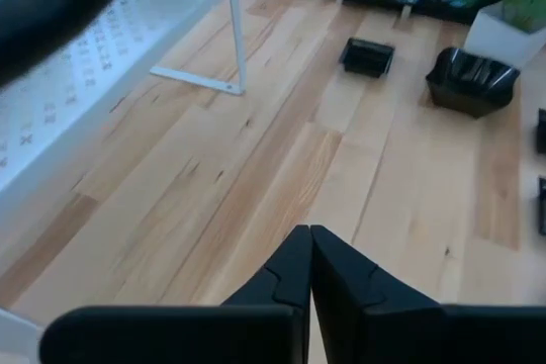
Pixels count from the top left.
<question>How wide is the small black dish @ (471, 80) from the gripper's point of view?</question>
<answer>~8.9 centimeters</answer>
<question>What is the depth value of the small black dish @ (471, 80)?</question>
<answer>~38.3 centimeters</answer>
